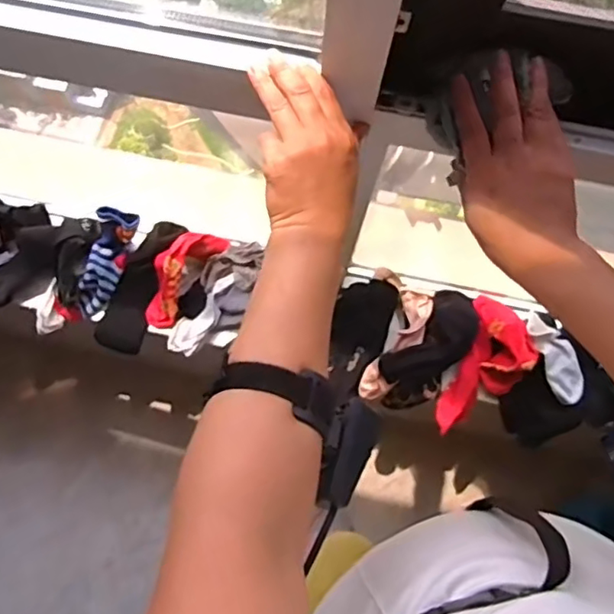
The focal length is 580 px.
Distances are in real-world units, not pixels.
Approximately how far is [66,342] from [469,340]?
931 millimetres

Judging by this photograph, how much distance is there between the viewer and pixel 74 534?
1368 mm

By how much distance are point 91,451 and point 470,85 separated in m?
1.230

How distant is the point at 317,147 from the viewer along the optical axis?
42.3 centimetres

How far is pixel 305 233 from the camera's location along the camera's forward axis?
0.434 m

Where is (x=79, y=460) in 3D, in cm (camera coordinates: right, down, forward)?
(-52.5, 34.3, 137.7)

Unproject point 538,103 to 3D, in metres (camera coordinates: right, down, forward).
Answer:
(0.181, -0.161, 0.440)

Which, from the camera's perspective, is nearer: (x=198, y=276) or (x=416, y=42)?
(x=416, y=42)

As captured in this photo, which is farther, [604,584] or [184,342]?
[184,342]

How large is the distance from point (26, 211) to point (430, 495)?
1.053 m

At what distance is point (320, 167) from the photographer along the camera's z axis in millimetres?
427

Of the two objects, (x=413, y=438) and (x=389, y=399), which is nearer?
(x=389, y=399)

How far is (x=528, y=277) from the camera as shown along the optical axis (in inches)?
17.06

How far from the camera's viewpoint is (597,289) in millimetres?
408

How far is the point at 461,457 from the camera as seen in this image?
1378mm

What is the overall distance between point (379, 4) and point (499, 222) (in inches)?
7.26

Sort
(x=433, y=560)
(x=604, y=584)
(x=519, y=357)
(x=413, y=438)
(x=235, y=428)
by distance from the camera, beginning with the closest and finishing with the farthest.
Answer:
(x=235, y=428), (x=604, y=584), (x=433, y=560), (x=519, y=357), (x=413, y=438)

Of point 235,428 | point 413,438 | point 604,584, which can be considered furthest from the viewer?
point 413,438

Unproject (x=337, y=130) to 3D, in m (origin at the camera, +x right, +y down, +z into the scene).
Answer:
(0.024, -0.138, 0.437)

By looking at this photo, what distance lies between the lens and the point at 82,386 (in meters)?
1.381

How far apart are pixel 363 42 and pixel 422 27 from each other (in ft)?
0.202

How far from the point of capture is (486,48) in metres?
0.446

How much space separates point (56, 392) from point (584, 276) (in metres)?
1.255
